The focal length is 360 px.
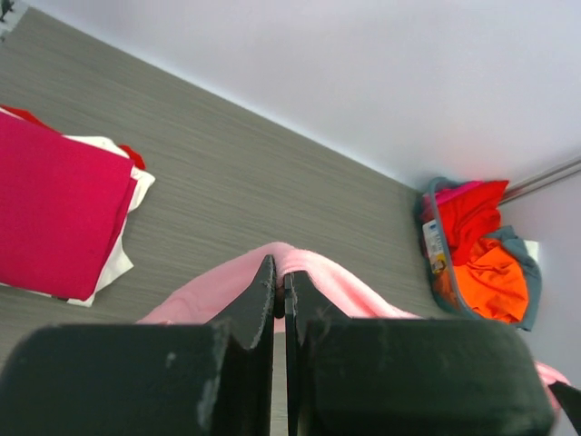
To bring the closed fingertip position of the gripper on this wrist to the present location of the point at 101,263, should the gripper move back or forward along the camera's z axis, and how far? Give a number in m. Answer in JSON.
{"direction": "forward", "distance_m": 0.287}

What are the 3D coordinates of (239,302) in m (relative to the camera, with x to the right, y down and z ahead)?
(-0.014, 0.022, 0.094)

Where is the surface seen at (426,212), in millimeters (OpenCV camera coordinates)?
(339, -20, 894)

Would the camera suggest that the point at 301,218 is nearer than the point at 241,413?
No

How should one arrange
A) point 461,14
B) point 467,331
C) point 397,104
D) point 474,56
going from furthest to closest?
point 397,104 > point 474,56 > point 461,14 > point 467,331

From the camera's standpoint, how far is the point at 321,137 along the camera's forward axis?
0.841 m

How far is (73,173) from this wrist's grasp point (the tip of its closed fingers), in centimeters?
43.8

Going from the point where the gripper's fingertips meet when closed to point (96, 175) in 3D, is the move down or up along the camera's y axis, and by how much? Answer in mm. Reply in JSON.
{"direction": "up", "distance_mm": 79}

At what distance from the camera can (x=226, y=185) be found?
66.6 centimetres

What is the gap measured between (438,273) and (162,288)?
619 mm

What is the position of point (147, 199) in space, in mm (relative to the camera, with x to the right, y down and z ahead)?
(-233, -33, 576)

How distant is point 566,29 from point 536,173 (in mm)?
422

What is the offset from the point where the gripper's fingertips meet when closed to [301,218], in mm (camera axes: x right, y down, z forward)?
(25, -21, 581)

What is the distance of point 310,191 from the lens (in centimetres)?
77.2

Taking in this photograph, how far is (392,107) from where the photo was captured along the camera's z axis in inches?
29.56

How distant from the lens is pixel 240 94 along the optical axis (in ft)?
2.439

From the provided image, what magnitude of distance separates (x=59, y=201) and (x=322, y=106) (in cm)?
52.6

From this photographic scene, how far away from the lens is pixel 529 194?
0.944 m

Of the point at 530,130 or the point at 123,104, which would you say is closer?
the point at 123,104

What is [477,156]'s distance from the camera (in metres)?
0.872

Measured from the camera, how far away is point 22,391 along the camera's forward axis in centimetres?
3.0

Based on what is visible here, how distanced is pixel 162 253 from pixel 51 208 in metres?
0.166

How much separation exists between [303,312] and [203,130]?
0.655 meters

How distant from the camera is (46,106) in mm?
550

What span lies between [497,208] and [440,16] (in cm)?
63.4

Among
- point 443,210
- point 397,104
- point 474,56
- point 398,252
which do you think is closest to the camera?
point 474,56
